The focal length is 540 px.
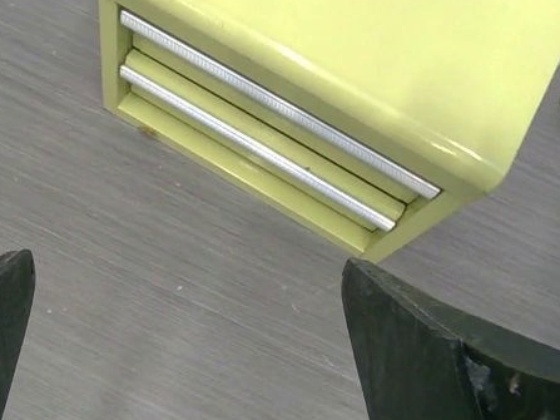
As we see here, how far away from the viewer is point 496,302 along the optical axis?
19.81 inches

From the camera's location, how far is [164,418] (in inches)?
15.44

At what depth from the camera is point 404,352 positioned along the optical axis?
0.369 feet

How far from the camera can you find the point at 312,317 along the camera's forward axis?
45.2 cm

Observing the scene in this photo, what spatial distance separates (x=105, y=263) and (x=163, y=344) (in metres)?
0.079

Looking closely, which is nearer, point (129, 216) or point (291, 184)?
point (129, 216)

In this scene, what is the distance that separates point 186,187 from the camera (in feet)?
1.528

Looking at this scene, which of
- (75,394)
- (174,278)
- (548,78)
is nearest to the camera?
(548,78)

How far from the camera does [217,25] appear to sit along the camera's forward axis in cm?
31.9

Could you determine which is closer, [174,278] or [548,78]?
[548,78]

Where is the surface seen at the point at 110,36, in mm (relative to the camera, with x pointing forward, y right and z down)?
(379, -123, -126)

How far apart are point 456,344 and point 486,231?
1.522 feet

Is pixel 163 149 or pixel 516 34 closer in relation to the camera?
pixel 516 34

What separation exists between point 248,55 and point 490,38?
14.8 cm

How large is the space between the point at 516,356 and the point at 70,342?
0.370 meters

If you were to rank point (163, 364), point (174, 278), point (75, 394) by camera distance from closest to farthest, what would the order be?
point (75, 394)
point (163, 364)
point (174, 278)

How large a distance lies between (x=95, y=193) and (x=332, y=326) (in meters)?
0.225

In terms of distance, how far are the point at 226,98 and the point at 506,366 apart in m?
0.354

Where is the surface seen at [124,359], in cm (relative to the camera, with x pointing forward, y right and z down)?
(39.9, -11.9, 11.4)

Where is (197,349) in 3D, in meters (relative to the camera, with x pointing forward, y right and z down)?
(0.417, -0.065, 0.108)

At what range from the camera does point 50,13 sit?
49.6cm

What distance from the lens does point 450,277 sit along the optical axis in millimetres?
501

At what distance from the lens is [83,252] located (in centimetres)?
42.0
